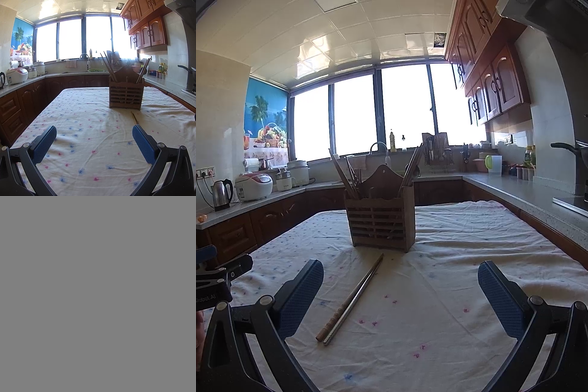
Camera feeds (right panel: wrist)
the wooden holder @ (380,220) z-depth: 0.395 meters
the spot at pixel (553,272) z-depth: 0.207 meters
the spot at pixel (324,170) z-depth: 2.215 meters
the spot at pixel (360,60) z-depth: 1.931 meters
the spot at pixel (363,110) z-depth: 2.211 meters
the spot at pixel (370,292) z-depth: 0.256 meters
